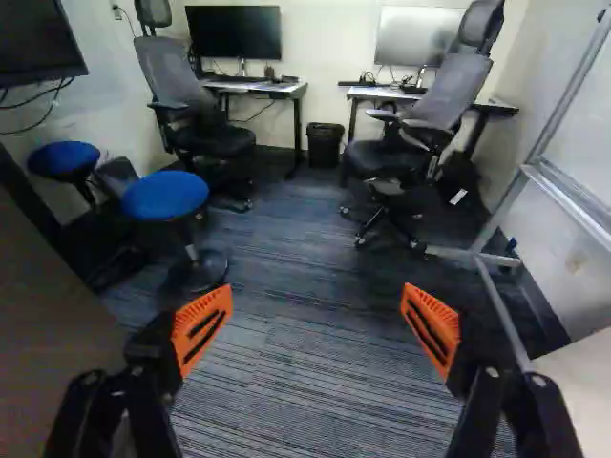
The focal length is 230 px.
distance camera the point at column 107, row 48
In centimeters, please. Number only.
152.8
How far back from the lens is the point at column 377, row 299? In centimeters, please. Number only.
122.1
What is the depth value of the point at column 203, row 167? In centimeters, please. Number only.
157.5
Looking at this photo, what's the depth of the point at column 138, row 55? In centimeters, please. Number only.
126.2
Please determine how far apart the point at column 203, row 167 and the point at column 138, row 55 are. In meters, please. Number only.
0.674
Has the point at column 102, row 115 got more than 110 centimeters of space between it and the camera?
Yes
